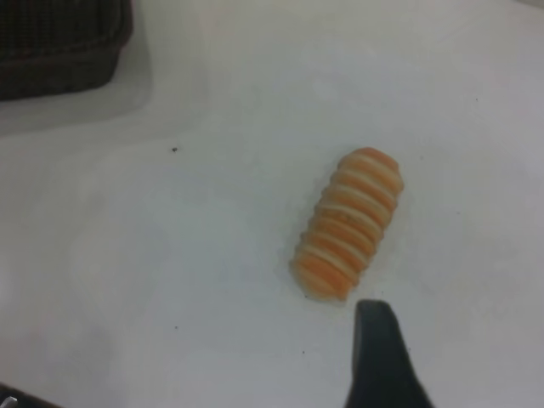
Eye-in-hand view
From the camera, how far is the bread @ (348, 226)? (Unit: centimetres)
42.5cm
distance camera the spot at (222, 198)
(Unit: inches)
18.8in
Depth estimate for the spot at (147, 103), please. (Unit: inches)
20.5in
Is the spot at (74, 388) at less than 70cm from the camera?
yes
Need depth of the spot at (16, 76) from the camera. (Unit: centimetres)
46.7cm
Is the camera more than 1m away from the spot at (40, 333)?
no
